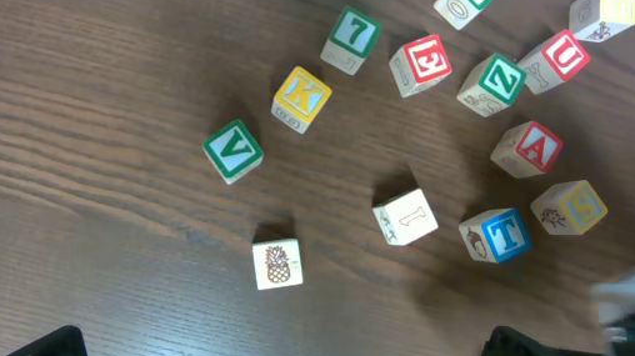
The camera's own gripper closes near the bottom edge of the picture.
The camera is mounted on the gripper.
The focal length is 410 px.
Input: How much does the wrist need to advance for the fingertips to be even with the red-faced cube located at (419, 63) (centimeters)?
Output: about 23.2 cm
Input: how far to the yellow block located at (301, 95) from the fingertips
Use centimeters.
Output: about 21.1 cm
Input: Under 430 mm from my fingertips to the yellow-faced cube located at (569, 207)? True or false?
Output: true
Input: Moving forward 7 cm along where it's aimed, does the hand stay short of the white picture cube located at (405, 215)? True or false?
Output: true
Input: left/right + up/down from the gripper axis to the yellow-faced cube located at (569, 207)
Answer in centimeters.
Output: 20.9 cm to the right and 5.6 cm down
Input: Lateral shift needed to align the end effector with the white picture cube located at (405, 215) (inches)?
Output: 3.4 in to the right
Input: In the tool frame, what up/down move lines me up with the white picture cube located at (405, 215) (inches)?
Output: 2.2 in down
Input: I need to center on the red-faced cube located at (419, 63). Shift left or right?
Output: right
